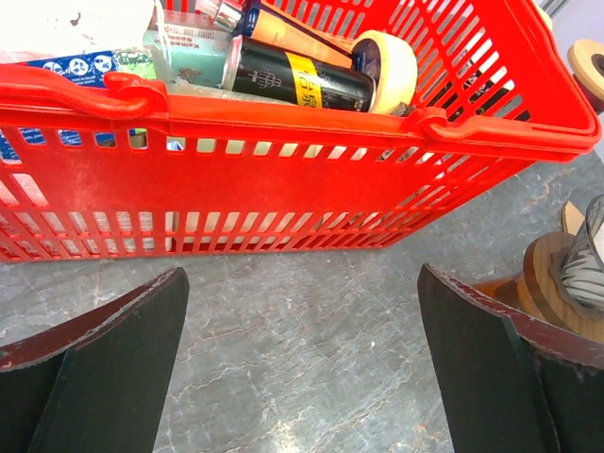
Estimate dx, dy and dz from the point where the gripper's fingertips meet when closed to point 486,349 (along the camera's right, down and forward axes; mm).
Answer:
(42, 9, -56)

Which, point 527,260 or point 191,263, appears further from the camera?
point 191,263

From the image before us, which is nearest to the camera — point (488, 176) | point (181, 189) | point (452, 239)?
point (181, 189)

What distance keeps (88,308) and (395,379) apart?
0.29 m

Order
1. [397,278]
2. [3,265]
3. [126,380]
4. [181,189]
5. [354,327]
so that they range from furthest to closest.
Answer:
[397,278] → [354,327] → [3,265] → [181,189] → [126,380]

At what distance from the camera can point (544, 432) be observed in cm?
7.0

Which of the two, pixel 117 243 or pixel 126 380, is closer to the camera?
pixel 126 380

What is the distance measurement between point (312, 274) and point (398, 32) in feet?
0.95

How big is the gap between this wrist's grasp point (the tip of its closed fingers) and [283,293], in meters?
0.26

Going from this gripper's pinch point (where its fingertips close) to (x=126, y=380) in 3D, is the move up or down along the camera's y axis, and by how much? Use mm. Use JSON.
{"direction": "down", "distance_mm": 18}

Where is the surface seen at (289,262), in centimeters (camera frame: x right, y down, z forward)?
(-1.3, 3.7, 42.1)

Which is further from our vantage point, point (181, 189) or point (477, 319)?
point (181, 189)

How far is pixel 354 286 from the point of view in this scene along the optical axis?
0.43 m

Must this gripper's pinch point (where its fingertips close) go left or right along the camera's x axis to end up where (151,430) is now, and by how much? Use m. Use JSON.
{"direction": "left", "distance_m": 0.043}

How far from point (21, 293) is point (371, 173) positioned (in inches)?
11.65

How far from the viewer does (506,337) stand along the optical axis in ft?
0.28

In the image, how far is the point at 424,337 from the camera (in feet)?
1.41

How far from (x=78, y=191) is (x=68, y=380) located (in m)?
0.20

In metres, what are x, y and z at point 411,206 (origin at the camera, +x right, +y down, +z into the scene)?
(0.094, -0.017, 0.347)

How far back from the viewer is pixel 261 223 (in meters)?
0.34

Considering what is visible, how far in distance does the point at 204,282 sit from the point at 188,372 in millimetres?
81

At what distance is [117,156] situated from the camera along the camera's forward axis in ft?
0.70

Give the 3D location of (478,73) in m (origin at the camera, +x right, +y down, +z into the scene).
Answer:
(0.190, -0.165, 0.433)

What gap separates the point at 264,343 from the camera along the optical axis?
37.6cm

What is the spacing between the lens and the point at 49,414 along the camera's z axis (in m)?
0.07

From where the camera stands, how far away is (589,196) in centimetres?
64.9
